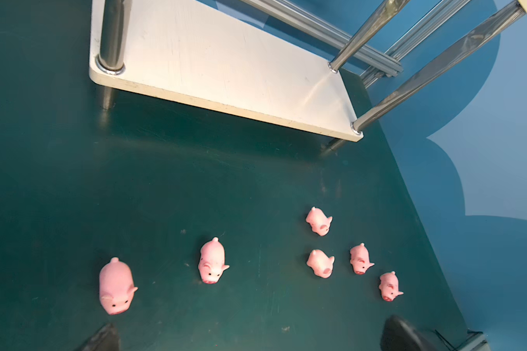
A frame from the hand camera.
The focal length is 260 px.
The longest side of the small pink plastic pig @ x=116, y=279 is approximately 4.6 centimetres.
